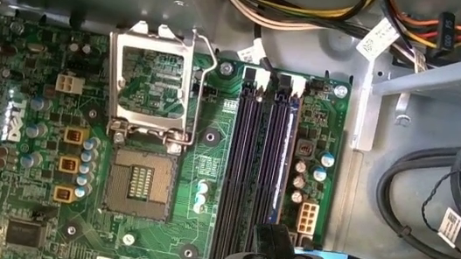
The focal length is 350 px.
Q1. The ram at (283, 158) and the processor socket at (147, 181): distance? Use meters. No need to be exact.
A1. 0.09 meters

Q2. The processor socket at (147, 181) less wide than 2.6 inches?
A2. Yep

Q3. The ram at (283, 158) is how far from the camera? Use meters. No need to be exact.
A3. 0.19 meters

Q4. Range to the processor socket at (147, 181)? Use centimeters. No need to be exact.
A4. 21 centimeters

